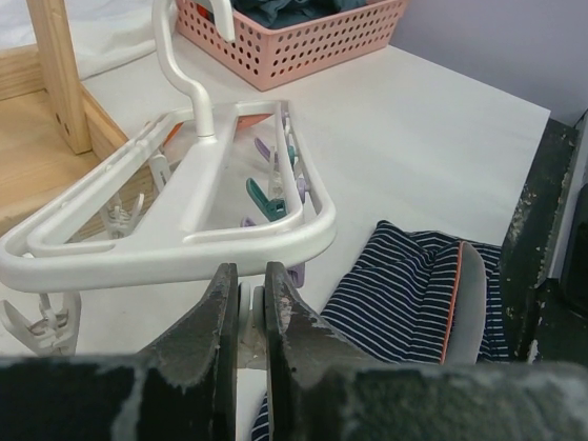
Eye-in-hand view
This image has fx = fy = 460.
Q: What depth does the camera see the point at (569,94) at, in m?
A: about 0.689 meters
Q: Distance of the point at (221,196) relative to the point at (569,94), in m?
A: about 0.561 meters
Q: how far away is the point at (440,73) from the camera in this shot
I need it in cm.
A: about 68.3 centimeters
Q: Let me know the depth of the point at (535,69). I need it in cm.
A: about 69.1 centimeters
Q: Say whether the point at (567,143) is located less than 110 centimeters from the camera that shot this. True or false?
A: true
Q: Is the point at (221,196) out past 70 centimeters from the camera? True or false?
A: false
